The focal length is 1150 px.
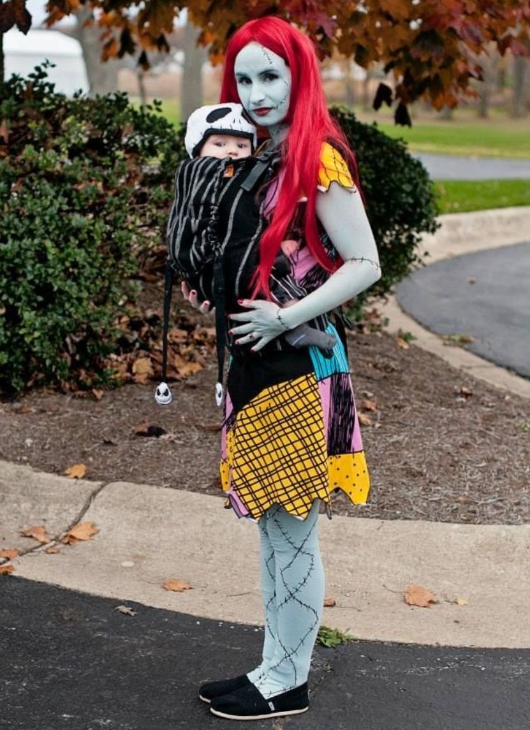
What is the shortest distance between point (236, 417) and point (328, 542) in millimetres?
1483

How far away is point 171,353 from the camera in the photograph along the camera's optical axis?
6742 mm

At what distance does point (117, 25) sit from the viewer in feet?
27.1

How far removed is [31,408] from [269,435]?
117 inches

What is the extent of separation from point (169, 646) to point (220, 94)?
177cm

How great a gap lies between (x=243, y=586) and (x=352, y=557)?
1.54 ft

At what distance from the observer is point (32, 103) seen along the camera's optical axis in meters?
6.13

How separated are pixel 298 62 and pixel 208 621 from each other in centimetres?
195

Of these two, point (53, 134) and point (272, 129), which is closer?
point (272, 129)

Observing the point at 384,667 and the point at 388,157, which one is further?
the point at 388,157

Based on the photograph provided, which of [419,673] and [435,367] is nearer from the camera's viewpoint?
[419,673]

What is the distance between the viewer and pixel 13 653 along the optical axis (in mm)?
3668

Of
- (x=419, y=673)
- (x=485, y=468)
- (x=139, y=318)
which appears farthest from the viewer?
(x=139, y=318)

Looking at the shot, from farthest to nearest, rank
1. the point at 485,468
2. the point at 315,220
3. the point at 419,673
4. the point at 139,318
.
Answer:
the point at 139,318 > the point at 485,468 > the point at 419,673 > the point at 315,220

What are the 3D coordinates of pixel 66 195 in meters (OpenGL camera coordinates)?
(-1.02, 0.87, -5.90)

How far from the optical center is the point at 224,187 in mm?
2982

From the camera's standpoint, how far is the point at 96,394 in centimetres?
609

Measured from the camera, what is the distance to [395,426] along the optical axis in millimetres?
5844

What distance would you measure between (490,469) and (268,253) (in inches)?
105

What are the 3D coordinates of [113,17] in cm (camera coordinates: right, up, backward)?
(-108, 246, -815)

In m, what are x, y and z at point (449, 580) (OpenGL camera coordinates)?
(0.69, -0.81, -4.30)

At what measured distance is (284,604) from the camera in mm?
3248

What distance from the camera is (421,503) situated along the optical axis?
16.0 feet
